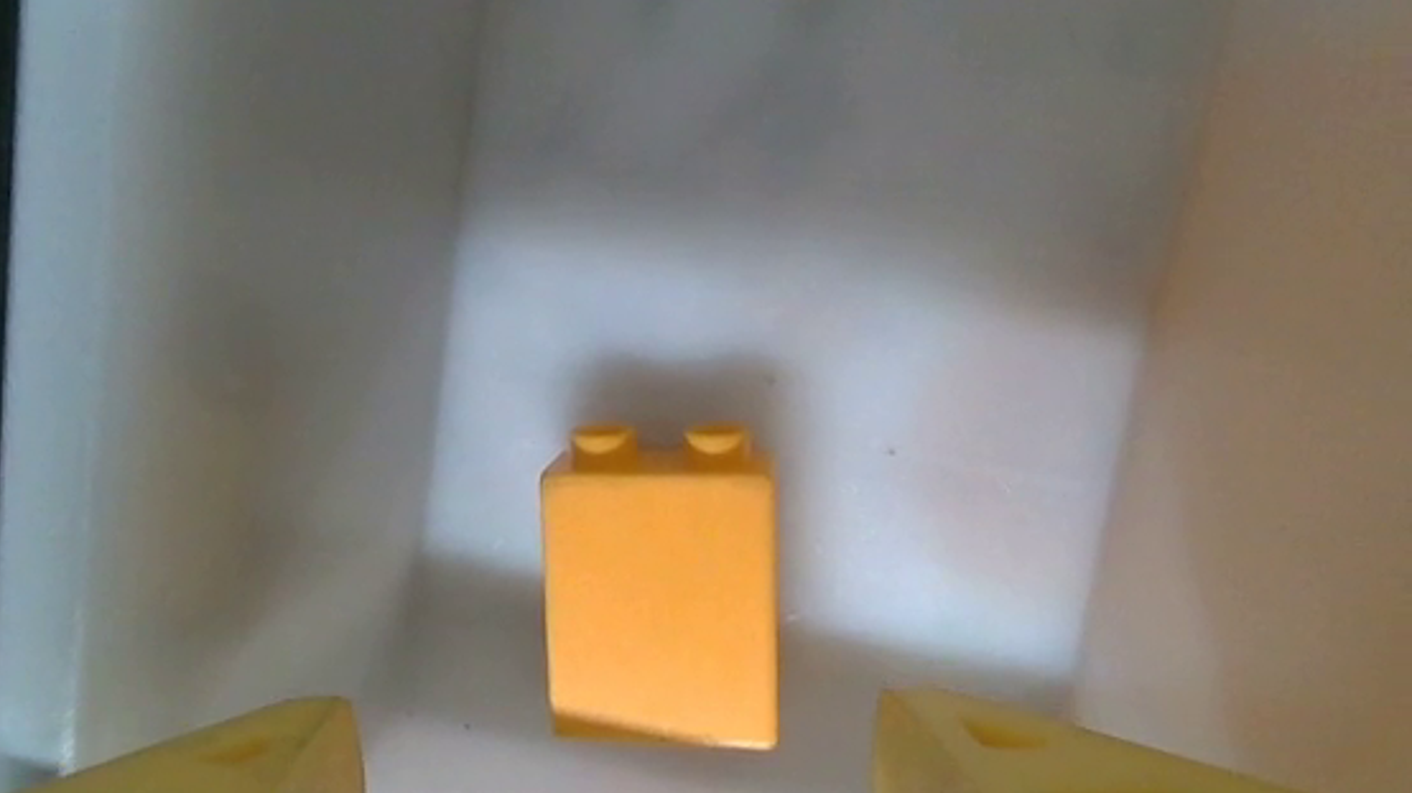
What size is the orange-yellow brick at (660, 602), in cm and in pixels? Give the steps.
True span: about 4.0 cm
Edges: (660, 447), (660, 740)
Apparent span = 740 - 447 = 293 px
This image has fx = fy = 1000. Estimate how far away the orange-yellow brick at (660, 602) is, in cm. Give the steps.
Depth = focal length * true span / apparent span = 1000 * 4.0 / 293 = 13.7 cm
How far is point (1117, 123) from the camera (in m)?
0.132
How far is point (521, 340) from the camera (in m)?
0.151
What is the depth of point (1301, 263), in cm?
10.0
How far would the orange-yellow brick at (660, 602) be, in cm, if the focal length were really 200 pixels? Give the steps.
Depth = focal length * true span / apparent span = 200 * 4.0 / 293 = 2.7 cm
